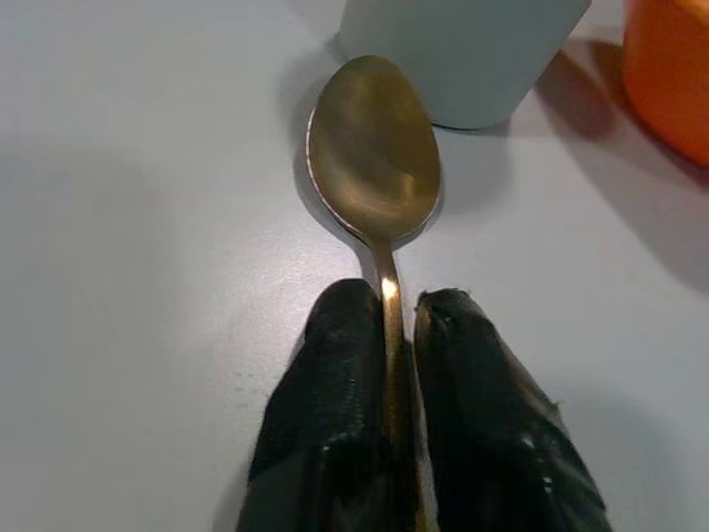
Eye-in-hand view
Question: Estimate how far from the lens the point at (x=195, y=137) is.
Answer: 12.3 centimeters

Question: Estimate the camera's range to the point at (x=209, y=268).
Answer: 10.8 centimeters

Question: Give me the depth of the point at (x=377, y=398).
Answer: 6.6 centimeters

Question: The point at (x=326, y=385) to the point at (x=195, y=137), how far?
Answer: 8.8 centimeters

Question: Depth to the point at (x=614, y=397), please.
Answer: 12.0 centimeters

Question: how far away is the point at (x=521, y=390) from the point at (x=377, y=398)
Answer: 2.1 centimeters

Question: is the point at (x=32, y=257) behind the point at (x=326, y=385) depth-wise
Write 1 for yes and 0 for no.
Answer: 1

